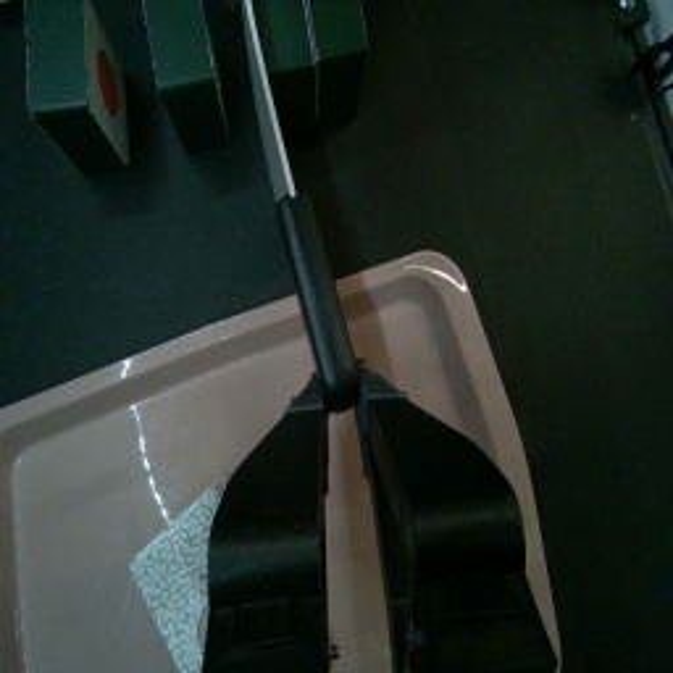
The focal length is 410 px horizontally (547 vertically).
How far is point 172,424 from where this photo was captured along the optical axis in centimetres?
17.0

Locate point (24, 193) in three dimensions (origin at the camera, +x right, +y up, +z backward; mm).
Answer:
(-134, 47, -175)

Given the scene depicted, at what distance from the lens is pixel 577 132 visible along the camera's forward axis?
7.77 inches

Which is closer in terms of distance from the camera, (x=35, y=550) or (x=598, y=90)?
(x=35, y=550)

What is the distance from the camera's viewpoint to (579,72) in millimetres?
200

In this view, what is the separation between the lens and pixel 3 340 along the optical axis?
6.68 inches

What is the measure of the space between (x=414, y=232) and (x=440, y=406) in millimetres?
59

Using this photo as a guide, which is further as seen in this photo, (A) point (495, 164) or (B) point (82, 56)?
(A) point (495, 164)

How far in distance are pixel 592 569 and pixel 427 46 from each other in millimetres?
196

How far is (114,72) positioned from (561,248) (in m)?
0.208

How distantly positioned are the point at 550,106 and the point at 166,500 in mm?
220

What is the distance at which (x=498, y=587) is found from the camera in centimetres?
7.3

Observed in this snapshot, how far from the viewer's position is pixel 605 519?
0.608 feet

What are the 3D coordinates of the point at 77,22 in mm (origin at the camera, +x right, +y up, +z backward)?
(-95, 87, -149)

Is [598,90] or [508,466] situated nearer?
[508,466]

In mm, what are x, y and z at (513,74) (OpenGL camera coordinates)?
(85, 95, -197)

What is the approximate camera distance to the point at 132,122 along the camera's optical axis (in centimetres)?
18.1

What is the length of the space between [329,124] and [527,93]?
96 millimetres

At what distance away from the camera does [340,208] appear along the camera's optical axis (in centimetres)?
18.5

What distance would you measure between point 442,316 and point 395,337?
0.84 inches

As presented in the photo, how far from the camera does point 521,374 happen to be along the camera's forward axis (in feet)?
0.612
